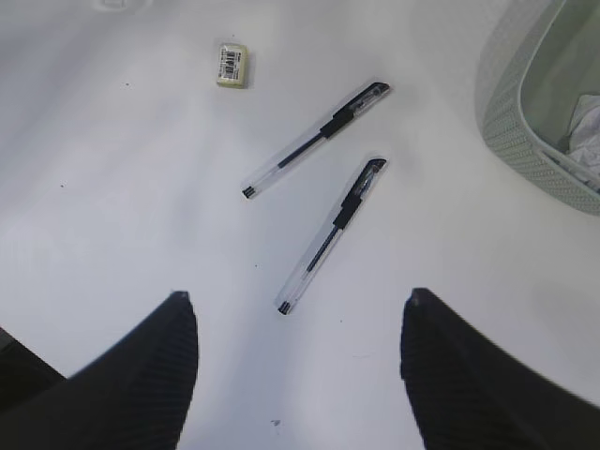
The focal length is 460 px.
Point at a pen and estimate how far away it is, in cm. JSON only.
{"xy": [303, 276], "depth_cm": 37.7}
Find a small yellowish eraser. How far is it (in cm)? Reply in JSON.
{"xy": [232, 53], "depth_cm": 38.2}
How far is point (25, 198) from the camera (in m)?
0.381
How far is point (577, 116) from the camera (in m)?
0.381
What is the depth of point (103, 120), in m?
0.387
